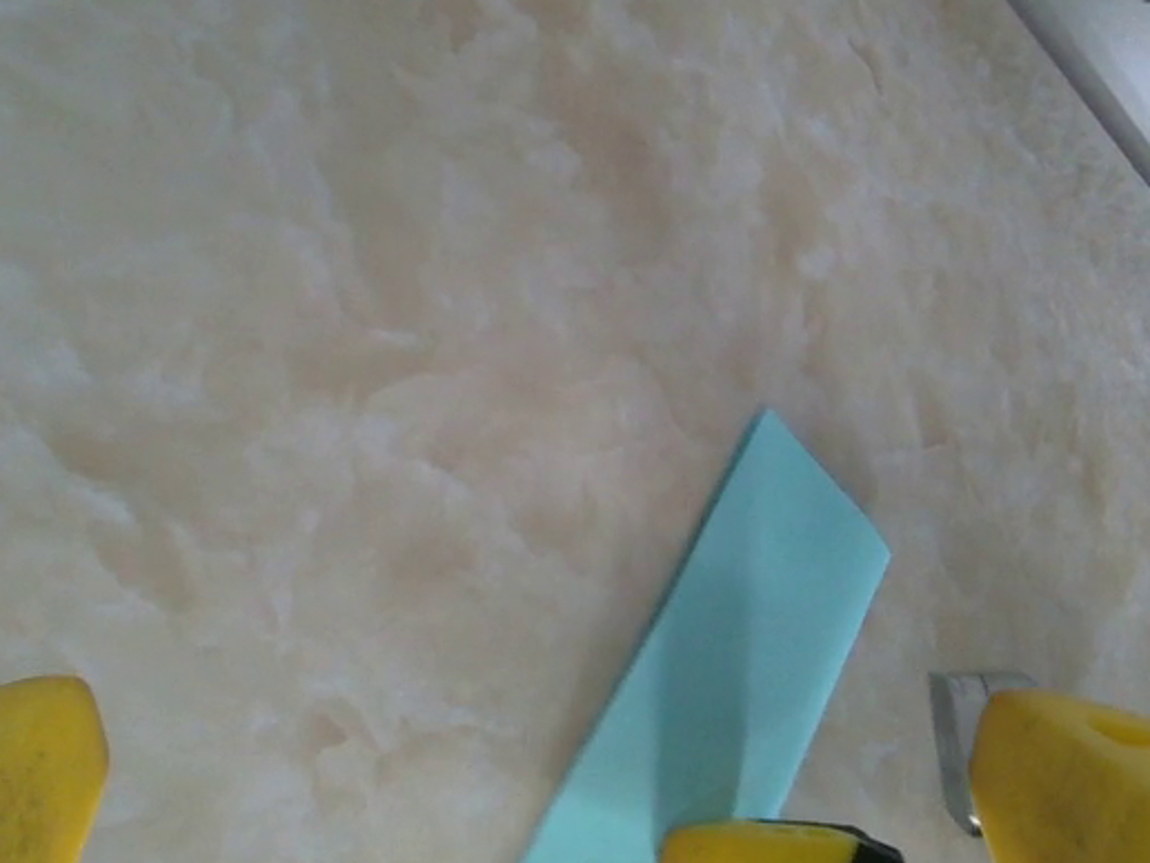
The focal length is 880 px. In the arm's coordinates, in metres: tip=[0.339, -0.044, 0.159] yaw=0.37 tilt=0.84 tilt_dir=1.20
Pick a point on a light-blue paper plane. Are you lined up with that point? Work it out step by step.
Light-blue paper plane: pixel (706, 730)
Spot straight below the gripper: (171, 609)
Error right in the picture: about 0.182 m
Error up in the picture: about -0.051 m
Picture right, in the arm's axes = (cos(yaw), sin(yaw)) = (cos(0.37), sin(0.37)) = (0.932, 0.362)
Picture up, in the arm's axes = (-sin(yaw), cos(yaw)) = (-0.362, 0.932)
Move = error right * picture right + error up * picture up = 0.182 * (0.932, 0.362) + (-0.051) * (-0.362, 0.932) = (0.188, 0.018) m
Target = tip + move = (0.339, -0.044) + (0.188, 0.018) = (0.527, -0.026) m
Distance to move = sqrt(0.188^2 + 0.018^2) = 0.189 m
Lined up (within 0.02 m)? 0.189 >= 0.02, so no
